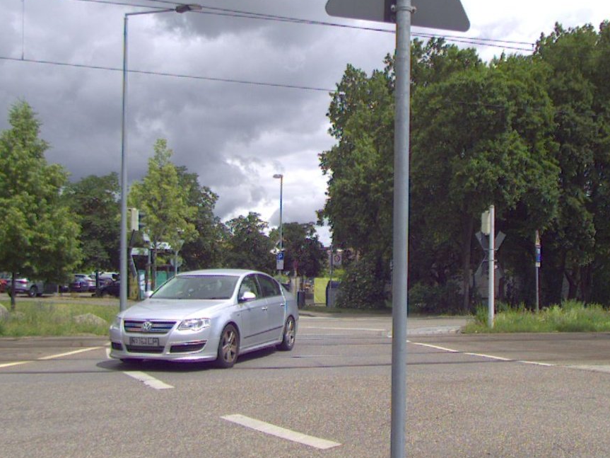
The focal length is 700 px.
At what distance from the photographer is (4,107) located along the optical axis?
2909cm

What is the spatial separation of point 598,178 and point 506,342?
27878mm

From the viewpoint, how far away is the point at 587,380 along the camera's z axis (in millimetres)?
9167

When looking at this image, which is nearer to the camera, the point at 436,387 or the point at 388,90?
the point at 388,90

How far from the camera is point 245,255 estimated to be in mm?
75613

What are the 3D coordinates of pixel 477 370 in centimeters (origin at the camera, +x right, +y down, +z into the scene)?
(242, 190, 965)

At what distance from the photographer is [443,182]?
3566 cm

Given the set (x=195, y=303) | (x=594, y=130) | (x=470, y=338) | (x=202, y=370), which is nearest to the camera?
(x=202, y=370)

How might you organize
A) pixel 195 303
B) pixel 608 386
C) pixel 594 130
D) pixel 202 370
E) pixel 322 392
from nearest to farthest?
pixel 322 392 < pixel 608 386 < pixel 202 370 < pixel 195 303 < pixel 594 130

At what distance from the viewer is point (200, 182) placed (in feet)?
160

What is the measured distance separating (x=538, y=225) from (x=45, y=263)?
994 inches

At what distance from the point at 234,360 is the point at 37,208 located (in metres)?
20.6

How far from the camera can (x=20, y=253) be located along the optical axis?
92.9 feet

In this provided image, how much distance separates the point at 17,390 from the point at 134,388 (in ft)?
4.16

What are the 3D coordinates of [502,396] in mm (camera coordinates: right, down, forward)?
(2278, 1855, 7938)

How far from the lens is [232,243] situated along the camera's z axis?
77.8 m

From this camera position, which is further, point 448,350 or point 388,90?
point 448,350

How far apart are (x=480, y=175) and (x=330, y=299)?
13026 millimetres

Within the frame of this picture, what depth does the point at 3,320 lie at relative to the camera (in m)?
15.2

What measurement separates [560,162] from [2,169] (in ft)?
89.9

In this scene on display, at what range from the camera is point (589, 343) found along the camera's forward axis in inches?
549

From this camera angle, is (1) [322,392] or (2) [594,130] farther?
(2) [594,130]

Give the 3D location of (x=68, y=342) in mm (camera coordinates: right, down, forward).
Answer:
(-4497, 2075, 13130)
